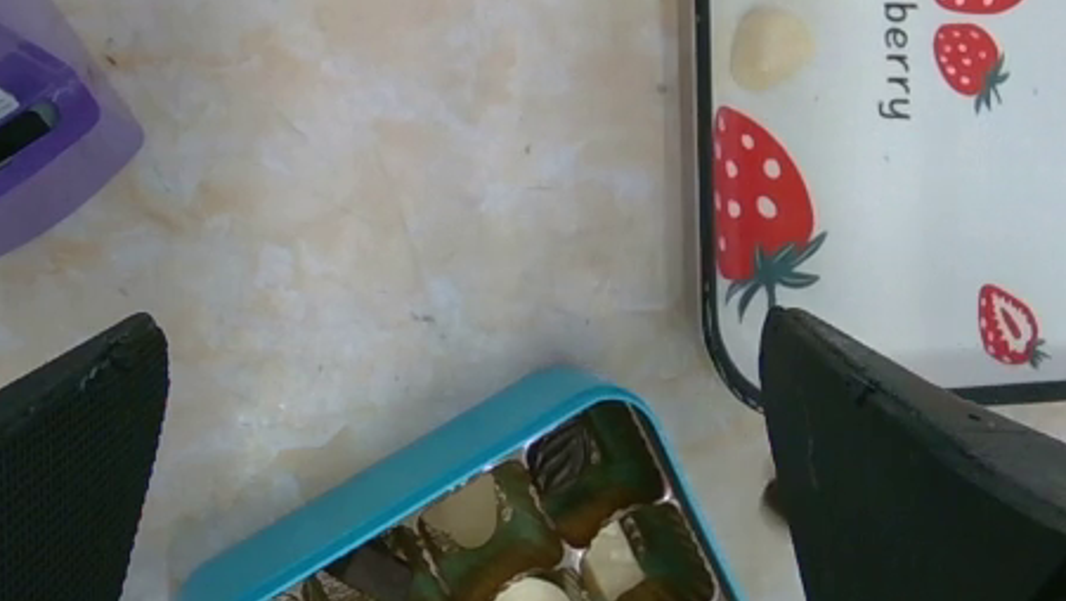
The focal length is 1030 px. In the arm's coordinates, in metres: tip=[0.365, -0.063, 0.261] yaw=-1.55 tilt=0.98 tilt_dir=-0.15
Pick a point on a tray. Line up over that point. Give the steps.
Tray: pixel (965, 221)
Going straight down, the gripper lands at: (299, 312)
Gap right in the image ≈ 0.293 m
Gap up in the image ≈ 0.040 m
Image right, in the arm's axes = (cos(yaw), sin(yaw)) = (cos(-1.55), sin(-1.55)) = (0.021, -1.000)
Image up, in the arm's axes = (-sin(yaw), cos(yaw)) = (1.000, 0.021)
Move = gap right × image right + gap up × image up = 0.293 × (0.021, -1.000) + 0.040 × (1.000, 0.021) = (0.046, -0.292) m
New position = tip + move = (0.365, -0.063) + (0.046, -0.292) = (0.411, -0.355) m
Length of the move = √(0.046² + (-0.292)²) = 0.296 m
Lined up to begin with (within 0.02 m)? 0.296 ≥ 0.02, so no
